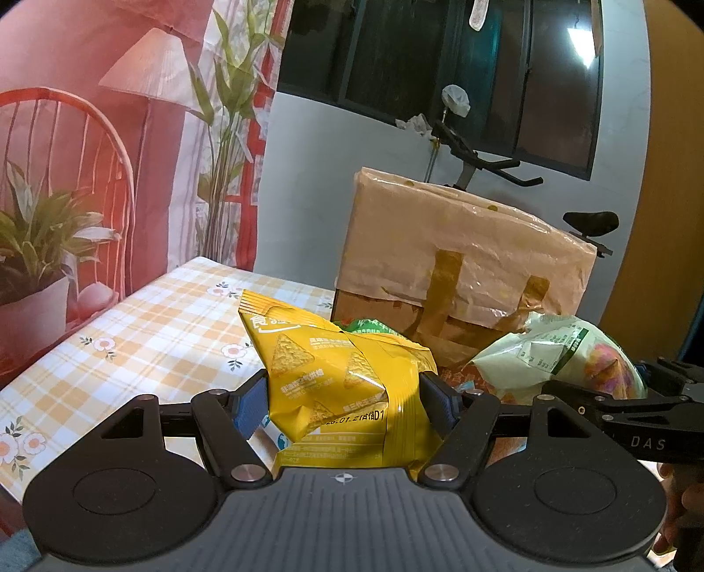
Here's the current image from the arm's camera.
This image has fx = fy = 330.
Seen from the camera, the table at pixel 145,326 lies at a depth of 15 inches.
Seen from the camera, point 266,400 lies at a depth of 5 inches.
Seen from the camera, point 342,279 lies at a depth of 14 inches.
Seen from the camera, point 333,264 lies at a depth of 62 inches.
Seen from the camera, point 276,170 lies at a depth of 47 inches.
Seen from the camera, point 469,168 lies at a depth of 52 inches.
